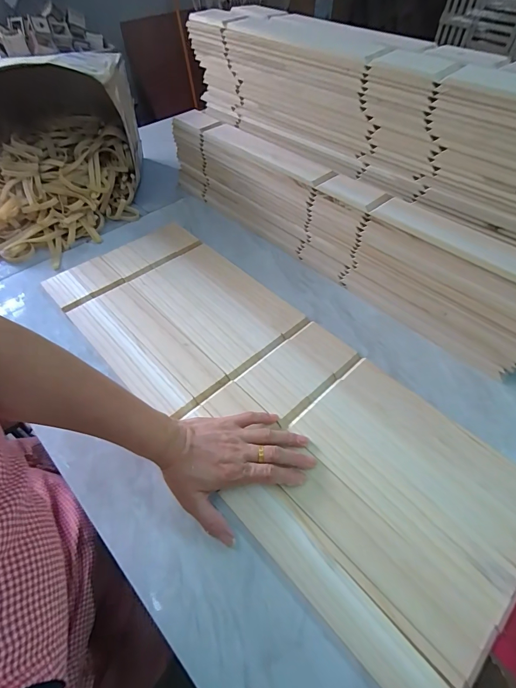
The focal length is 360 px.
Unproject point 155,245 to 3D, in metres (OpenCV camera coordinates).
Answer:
(-0.204, -0.193, 0.691)

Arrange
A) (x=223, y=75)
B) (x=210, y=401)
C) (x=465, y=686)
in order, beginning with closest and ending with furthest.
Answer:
(x=465, y=686), (x=210, y=401), (x=223, y=75)

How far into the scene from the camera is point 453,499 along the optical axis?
405 millimetres

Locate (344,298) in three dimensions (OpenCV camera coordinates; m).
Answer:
(0.148, -0.079, 0.629)

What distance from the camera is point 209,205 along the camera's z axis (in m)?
0.805

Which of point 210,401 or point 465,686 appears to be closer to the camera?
point 465,686

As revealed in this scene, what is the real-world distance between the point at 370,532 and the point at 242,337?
302mm

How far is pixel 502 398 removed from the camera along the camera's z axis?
1.669 feet

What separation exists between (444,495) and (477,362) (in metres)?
0.213

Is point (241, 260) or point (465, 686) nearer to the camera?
point (465, 686)

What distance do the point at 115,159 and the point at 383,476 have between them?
2.587 ft

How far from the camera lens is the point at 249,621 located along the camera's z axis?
339mm

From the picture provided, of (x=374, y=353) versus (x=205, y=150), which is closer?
(x=374, y=353)

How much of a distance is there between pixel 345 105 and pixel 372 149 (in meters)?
0.075

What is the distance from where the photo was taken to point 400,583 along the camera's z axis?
0.357 m

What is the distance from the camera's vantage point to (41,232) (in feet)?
2.209

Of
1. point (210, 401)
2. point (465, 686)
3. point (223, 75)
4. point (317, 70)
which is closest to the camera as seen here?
point (465, 686)

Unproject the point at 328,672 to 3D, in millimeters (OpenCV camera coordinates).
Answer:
(62, 294, 322)

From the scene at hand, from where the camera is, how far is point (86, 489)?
1.346ft

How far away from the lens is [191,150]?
73.9 centimetres

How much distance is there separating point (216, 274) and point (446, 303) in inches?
14.71

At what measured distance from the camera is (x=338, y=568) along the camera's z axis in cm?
36.5

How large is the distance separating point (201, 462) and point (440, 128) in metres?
0.508
